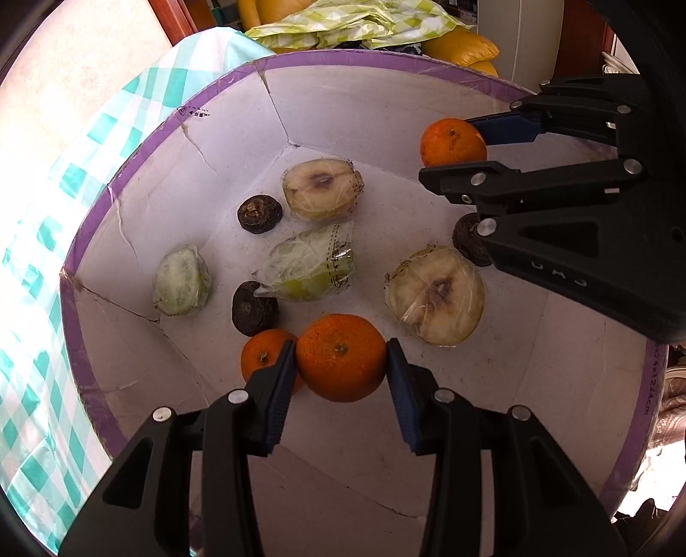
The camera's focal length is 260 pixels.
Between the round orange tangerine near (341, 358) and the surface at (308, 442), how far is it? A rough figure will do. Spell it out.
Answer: nine centimetres
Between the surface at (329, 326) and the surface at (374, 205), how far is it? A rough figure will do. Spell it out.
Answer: fourteen centimetres
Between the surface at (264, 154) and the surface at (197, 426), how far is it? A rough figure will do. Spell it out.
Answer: twenty-five centimetres
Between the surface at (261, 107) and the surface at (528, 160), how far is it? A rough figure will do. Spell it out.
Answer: twenty-three centimetres
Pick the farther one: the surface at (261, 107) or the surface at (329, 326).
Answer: the surface at (261, 107)
